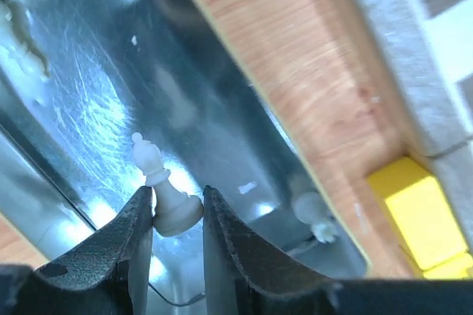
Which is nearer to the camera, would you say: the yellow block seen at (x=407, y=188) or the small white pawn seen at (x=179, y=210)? The small white pawn
